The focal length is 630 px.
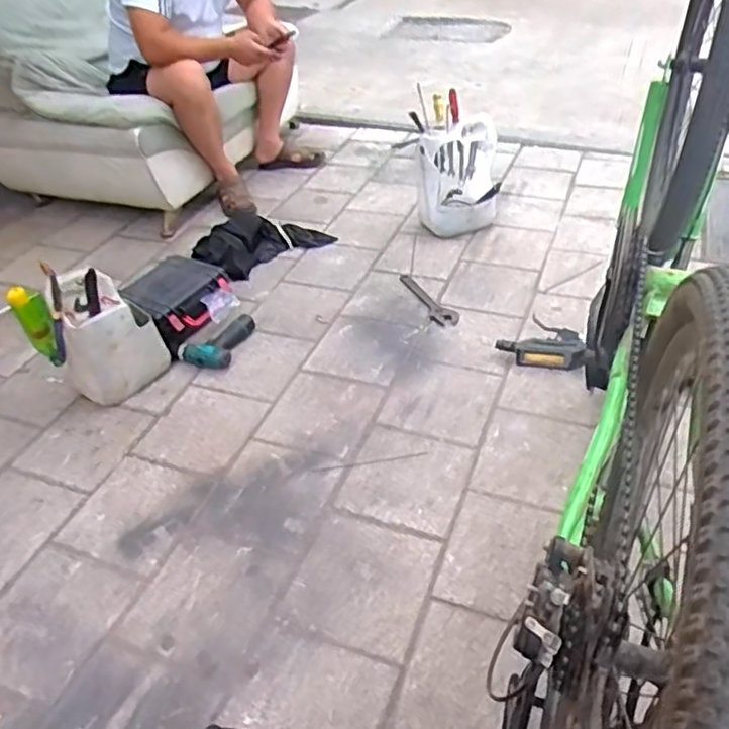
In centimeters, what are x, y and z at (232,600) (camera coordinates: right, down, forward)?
(-23.3, 41.7, 111.7)

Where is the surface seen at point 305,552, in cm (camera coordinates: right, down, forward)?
(-11.0, 35.0, 117.3)

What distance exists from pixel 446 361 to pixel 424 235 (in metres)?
0.612

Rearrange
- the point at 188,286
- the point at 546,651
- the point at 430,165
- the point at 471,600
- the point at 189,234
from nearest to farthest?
the point at 546,651 < the point at 471,600 < the point at 188,286 < the point at 430,165 < the point at 189,234

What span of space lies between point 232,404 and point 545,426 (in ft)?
2.374

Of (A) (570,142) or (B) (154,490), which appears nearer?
(B) (154,490)

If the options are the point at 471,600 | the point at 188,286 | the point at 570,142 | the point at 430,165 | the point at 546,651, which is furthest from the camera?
the point at 570,142

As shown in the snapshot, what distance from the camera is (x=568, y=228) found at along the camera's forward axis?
6.604 ft

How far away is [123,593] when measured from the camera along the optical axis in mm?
1122

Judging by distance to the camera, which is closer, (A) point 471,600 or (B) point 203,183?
(A) point 471,600

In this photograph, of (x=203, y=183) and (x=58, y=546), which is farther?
(x=203, y=183)

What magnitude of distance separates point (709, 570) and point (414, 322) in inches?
56.13

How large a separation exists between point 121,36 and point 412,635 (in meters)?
2.025

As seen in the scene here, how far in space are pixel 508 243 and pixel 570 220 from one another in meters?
0.257

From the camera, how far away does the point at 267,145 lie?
2487mm

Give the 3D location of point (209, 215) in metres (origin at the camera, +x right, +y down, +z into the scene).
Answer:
(-0.567, -0.545, 2.311)

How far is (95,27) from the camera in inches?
93.28

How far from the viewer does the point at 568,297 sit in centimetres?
172.2

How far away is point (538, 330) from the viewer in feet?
5.256

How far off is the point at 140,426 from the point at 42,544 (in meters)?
0.341

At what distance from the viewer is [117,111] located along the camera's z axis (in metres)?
1.908

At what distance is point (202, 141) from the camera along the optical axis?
7.163 ft

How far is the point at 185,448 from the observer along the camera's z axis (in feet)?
4.611
